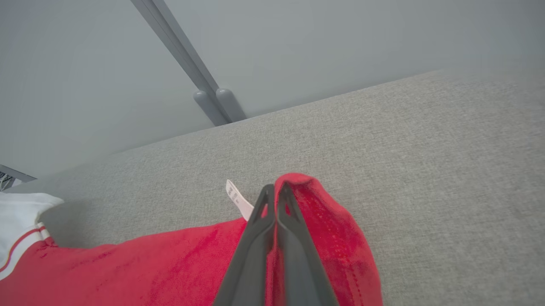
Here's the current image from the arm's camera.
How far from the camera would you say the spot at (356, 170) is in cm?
~16.7 centimeters

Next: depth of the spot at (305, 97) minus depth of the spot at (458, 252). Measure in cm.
~39.3 centimeters

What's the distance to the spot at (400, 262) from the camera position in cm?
~12.5 centimeters

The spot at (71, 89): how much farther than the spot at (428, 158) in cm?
~35.1 centimeters

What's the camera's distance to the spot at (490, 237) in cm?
~11.9 centimeters

